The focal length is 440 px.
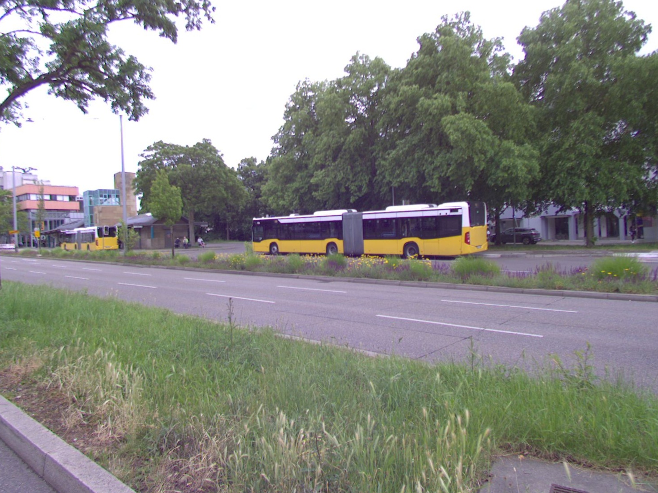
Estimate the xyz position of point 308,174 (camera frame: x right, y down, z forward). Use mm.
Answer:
(-1789, -5844, 37123)

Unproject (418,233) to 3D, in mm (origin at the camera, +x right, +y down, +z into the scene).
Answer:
(5145, -723, 26115)

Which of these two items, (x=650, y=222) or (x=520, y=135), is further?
(x=650, y=222)

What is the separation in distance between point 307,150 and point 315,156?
11.2 feet

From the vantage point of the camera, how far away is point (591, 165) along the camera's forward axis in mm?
27652

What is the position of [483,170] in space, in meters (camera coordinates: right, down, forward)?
(9.05, -4.35, 26.77)

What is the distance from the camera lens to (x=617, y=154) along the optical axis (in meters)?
30.2

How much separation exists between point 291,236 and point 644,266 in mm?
25164

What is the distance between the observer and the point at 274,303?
10770 mm

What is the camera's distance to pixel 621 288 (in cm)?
1210

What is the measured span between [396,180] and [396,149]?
6.78ft

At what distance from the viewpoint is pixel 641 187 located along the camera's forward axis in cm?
2701

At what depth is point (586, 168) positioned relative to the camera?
26.2 m

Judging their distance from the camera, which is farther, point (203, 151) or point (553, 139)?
point (203, 151)

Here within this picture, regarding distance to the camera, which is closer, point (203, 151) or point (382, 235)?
point (382, 235)

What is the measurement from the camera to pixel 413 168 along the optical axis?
1100 inches

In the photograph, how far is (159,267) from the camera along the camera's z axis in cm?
2631

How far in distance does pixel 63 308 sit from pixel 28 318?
3.96 ft

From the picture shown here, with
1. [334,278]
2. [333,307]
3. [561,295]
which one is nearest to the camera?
[333,307]

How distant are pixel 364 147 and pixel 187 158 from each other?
2840 cm

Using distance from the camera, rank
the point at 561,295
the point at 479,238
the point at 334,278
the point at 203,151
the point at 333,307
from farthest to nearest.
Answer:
1. the point at 203,151
2. the point at 479,238
3. the point at 334,278
4. the point at 561,295
5. the point at 333,307

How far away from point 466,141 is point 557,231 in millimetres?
37459

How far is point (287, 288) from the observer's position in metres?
14.6
